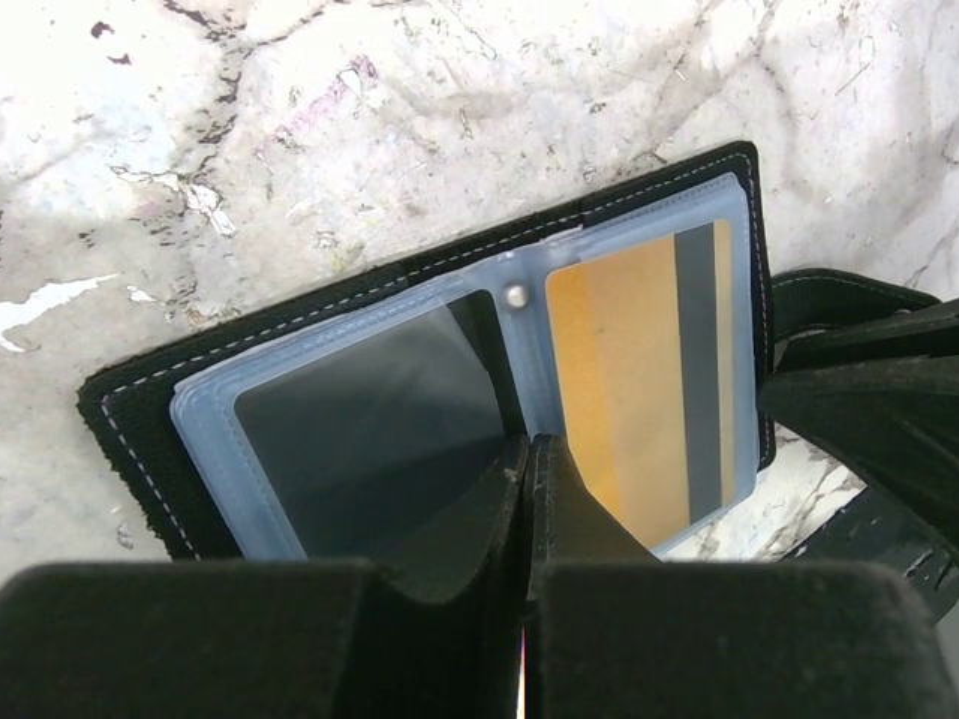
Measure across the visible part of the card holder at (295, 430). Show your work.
Real size ~ 15.3 cm
Opposite edges: (160, 534), (769, 320)
Apparent size = sqrt((769 - 160)**2 + (534 - 320)**2) = 646 px
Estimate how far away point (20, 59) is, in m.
0.091
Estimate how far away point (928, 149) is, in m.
0.218
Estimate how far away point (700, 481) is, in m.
0.184
